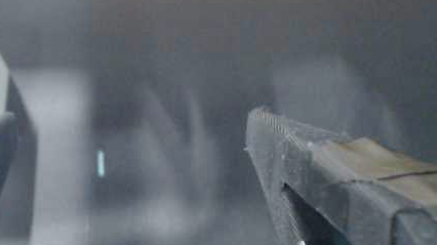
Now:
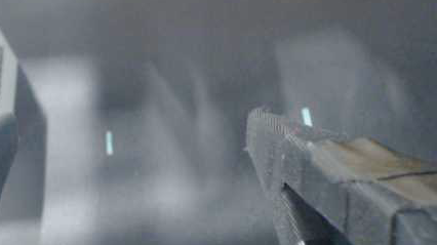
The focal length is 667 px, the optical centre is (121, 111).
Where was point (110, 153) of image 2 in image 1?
[102, 174]
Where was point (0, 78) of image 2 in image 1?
out of view
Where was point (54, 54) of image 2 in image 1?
[47, 66]
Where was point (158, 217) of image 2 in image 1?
[149, 243]
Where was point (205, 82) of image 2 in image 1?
[200, 104]
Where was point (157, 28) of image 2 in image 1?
[153, 44]
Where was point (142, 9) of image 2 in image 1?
[138, 24]
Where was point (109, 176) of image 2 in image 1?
[100, 198]
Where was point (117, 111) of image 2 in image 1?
[110, 129]
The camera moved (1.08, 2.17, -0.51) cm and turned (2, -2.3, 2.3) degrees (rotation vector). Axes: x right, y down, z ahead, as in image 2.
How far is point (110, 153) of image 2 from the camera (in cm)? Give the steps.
Match in image 1: (102, 174)
Lens distortion: small
Without the rotation = (102, 174) rotated by (-2, 2.3, -2.3) degrees = (132, 198)
Parallax in y = 198 - 153 = 45 px
Pixels from centre = 198 - 111 = 87 px
Depth = (focal length * move down - pixels from centre * move ahead) / parallax = (667 * 2.17 - 87 * (-0.51)) / 45 = (1447.39 - (-44.37)) / 45 = 1491.76 / 45 = 33.2 cm
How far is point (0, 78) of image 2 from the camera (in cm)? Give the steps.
Match in image 1: out of view, so can't triangulate
Depth ~ 34.2 cm
